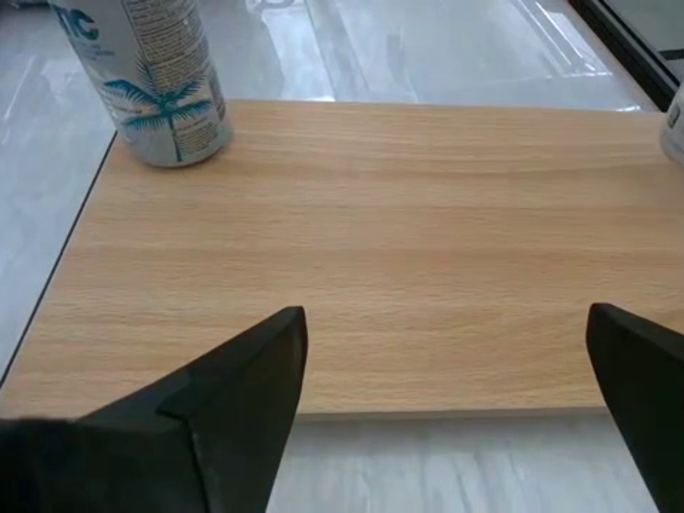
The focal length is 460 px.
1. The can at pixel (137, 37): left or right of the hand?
Left, no doubt.
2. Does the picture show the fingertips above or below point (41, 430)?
In the picture, the fingertips are above point (41, 430).
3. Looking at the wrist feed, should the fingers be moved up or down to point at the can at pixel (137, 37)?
Up, in the image.
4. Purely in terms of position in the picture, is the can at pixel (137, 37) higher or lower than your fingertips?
The can at pixel (137, 37) is higher in the picture.
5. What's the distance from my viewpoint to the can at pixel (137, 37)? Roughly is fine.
Looks like 19 centimetres.
